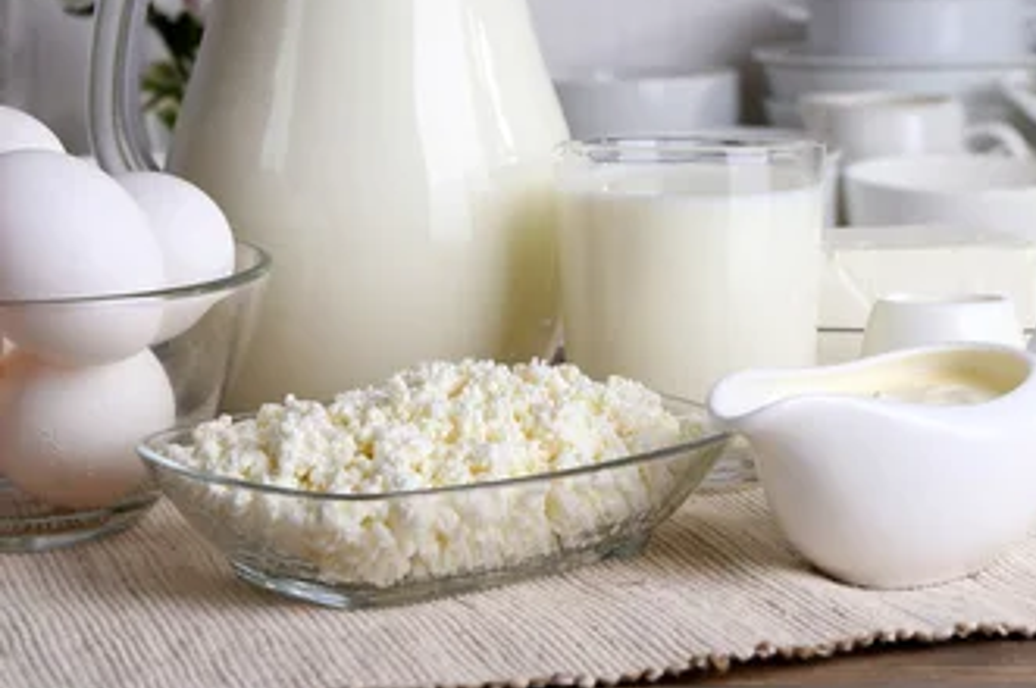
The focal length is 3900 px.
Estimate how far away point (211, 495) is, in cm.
117.0
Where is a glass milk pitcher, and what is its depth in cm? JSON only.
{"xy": [355, 67], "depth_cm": 132.6}
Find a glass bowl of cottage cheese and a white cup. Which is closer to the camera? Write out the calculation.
Glass bowl of cottage cheese: pixel (436, 480), depth ≈ 117.1 cm
White cup: pixel (984, 201), depth ≈ 161.5 cm
Comparison: 117.1 < 161.5
Closer to the camera: glass bowl of cottage cheese
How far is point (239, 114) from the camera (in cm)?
133.5
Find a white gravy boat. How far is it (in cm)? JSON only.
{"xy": [924, 448], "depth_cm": 117.7}
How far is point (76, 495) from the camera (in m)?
1.241
